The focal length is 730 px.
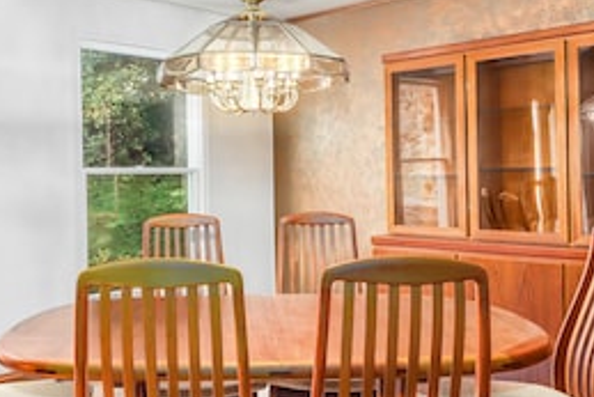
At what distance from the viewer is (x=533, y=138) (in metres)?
3.84

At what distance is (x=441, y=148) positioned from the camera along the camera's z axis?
161 inches

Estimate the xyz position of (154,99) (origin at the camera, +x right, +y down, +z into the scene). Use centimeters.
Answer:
(-95, -66, 476)

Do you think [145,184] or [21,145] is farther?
[145,184]

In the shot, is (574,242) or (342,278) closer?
(342,278)

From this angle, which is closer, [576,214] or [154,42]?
[576,214]

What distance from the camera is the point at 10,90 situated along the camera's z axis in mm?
3909

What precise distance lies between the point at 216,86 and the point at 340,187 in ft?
8.55

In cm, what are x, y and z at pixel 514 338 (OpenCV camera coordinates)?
(64, 42, 228)

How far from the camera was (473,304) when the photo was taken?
2.94 m

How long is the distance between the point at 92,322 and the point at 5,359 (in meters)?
0.49

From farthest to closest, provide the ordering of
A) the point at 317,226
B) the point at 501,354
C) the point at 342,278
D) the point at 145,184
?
the point at 145,184 → the point at 317,226 → the point at 501,354 → the point at 342,278

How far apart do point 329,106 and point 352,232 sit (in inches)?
68.5

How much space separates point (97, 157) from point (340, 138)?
1.67 metres

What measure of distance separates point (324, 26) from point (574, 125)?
2.08m

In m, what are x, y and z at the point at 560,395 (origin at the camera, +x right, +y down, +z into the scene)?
(0.87, 0.66, 2.57)

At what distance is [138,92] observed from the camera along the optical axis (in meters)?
4.65

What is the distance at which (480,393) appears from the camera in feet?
5.56

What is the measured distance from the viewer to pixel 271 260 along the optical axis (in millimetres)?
5455

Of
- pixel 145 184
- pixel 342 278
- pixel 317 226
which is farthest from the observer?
pixel 145 184

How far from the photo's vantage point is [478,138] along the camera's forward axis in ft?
12.8

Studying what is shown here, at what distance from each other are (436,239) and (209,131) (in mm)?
1774

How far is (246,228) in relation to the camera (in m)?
5.24
